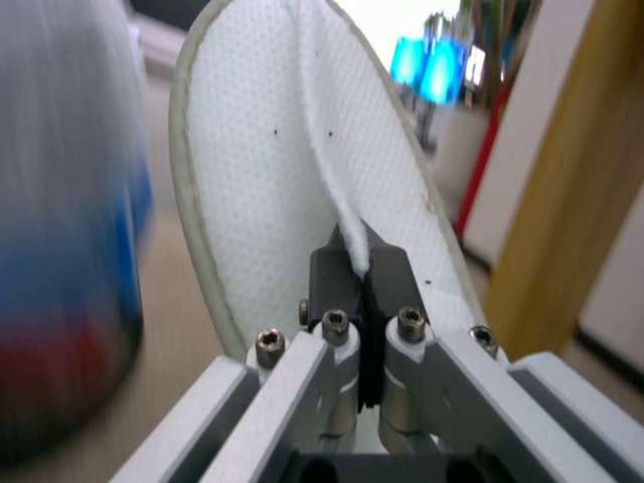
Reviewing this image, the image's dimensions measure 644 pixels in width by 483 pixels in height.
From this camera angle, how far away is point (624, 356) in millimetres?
893

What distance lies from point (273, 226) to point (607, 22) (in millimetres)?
644

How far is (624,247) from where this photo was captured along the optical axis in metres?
0.918

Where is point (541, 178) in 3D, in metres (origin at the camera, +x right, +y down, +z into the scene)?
(0.385, -0.085, 0.570)

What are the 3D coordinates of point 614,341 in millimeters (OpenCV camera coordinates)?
(823, 210, 915)

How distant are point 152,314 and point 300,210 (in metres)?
0.453

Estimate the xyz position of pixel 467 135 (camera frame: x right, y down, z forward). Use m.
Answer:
(0.716, -0.397, 1.609)

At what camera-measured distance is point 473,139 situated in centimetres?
159.0

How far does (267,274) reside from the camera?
13.6 cm

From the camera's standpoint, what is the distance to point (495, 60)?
1.628m

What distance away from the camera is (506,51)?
162.1cm

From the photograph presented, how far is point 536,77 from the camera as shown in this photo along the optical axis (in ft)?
3.744

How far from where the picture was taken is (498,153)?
4.108 ft

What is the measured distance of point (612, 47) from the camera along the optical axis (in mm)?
531
